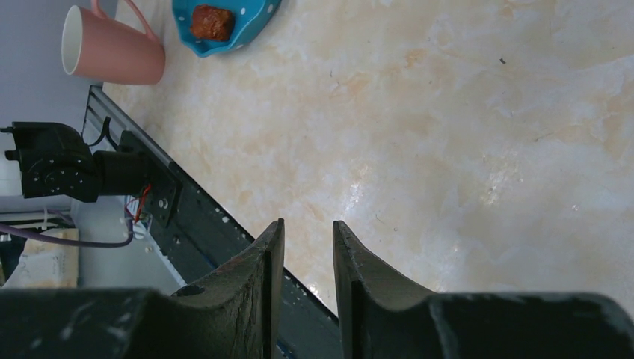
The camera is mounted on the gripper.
Which horizontal direction does the blue plate at (247,16) take toward the pink mug in this image, right or left?
A: right
B: left
Answer: B: left
Along the gripper's pointing axis, does a displacement of 0.5 m bring the fingertips beyond the plane level with the blue plate at (247,16)?
A: Yes
B: No
Answer: A: Yes
Would the fingertips move past the pink mug with the gripper advancing 0.5 m?
A: No
B: Yes
Answer: B: Yes
